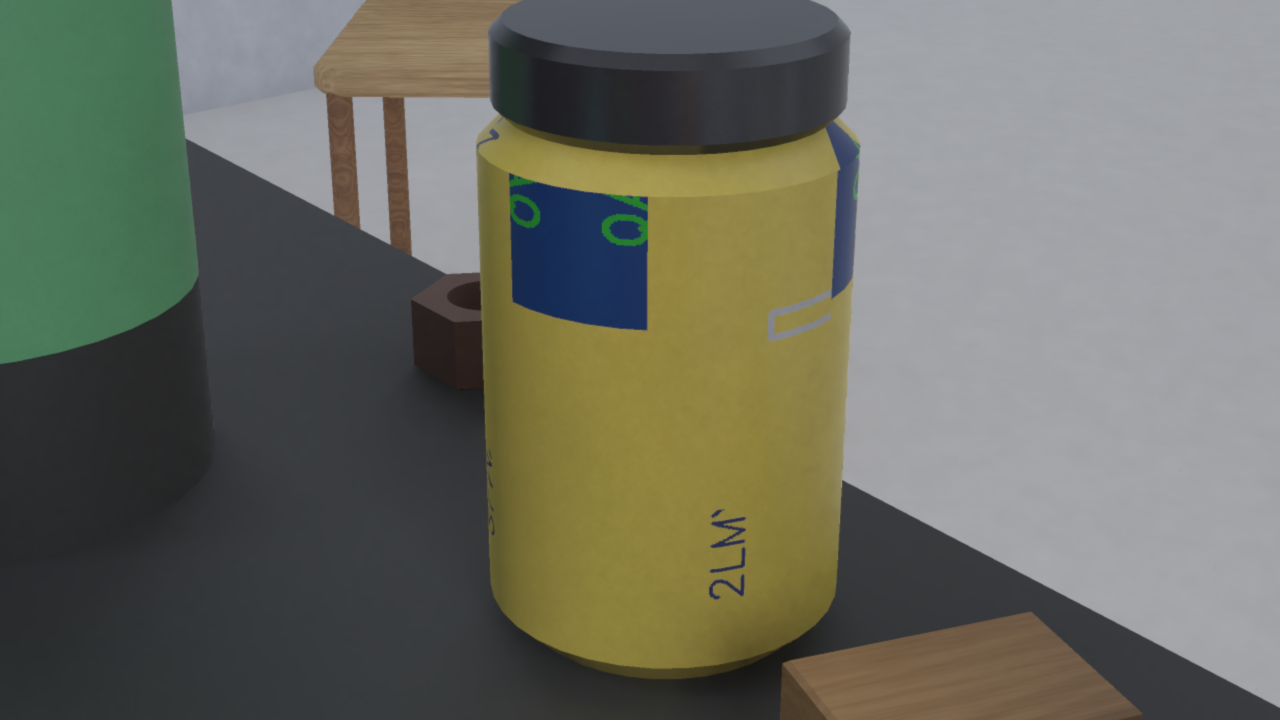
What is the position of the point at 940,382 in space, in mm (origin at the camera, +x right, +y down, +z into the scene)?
(387, 29, 2248)

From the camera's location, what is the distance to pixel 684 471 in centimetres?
27.1

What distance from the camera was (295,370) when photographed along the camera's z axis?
1.353 ft

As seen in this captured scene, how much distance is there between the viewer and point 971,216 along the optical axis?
9.442 ft

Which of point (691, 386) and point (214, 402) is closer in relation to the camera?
point (691, 386)

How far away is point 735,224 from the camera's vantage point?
257 mm

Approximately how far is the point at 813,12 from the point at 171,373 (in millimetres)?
148

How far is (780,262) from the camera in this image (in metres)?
0.262

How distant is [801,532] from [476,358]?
134 millimetres

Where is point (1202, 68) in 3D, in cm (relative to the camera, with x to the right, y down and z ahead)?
(124.0, -64.3, 384.5)

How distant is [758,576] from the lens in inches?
11.12

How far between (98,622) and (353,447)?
3.12 inches

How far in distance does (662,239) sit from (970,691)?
78 millimetres

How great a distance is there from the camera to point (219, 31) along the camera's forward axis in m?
3.452

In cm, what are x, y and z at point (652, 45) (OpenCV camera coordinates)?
(0.2, -4.6, 25.5)

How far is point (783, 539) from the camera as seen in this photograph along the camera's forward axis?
0.928 ft

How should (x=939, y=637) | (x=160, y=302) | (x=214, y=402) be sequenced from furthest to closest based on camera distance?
(x=214, y=402), (x=160, y=302), (x=939, y=637)

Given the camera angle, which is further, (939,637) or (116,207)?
(116,207)

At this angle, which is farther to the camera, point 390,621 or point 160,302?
point 160,302

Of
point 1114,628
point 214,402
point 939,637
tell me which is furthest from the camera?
point 214,402

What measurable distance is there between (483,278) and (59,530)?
0.352 feet

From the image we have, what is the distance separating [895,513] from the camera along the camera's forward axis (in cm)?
34.7

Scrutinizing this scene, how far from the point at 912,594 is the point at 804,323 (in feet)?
0.239
